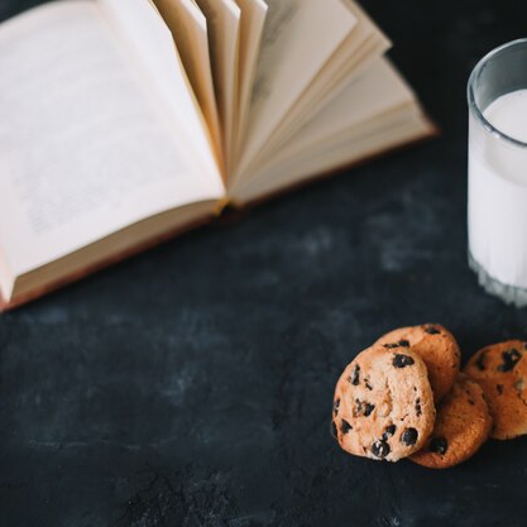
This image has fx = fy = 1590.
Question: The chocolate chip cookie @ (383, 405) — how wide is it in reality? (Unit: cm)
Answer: Something like 5.2 cm.

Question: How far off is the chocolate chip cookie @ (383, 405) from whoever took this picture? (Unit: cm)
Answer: The chocolate chip cookie @ (383, 405) sits about 71.7 cm away.

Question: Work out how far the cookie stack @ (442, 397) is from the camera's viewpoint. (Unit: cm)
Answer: Roughly 73.4 cm.

